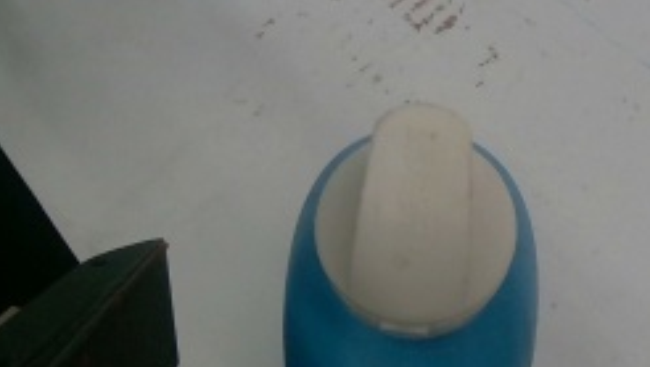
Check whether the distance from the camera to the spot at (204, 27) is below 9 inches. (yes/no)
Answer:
no
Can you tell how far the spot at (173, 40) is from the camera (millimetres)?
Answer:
351 millimetres
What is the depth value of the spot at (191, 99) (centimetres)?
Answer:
33.4 centimetres
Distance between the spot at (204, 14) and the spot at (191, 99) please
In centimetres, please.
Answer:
5.6 centimetres
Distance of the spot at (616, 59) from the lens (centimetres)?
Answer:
29.8 centimetres
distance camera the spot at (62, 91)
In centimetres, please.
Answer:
35.2 centimetres
